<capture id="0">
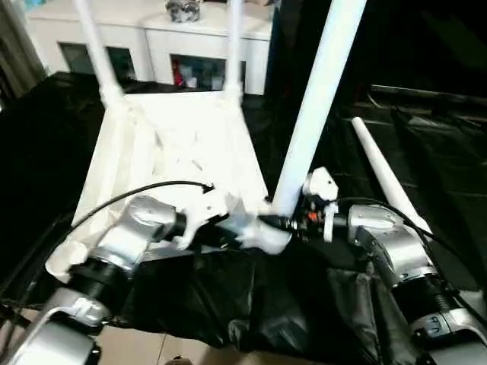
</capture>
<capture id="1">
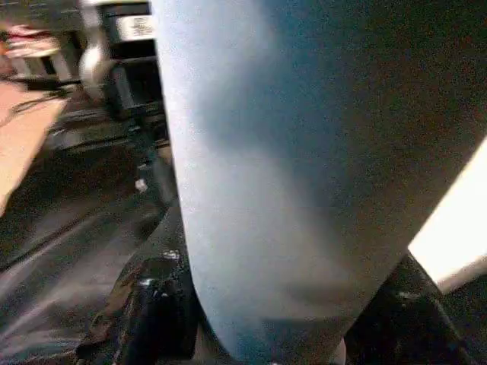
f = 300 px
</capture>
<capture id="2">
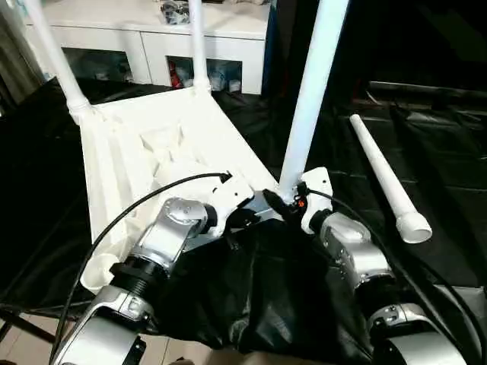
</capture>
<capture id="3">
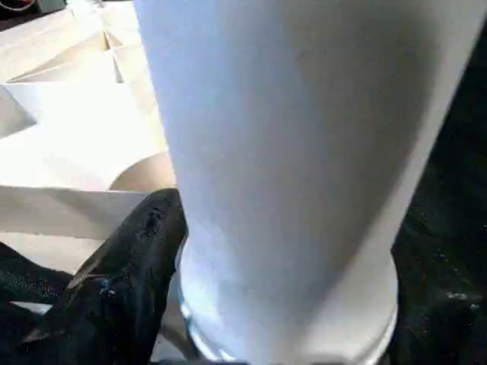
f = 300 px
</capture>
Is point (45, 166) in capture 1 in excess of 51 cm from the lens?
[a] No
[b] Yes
[a]
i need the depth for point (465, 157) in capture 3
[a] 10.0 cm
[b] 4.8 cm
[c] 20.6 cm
[c]
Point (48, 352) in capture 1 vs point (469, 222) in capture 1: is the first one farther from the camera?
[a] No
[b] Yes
[a]
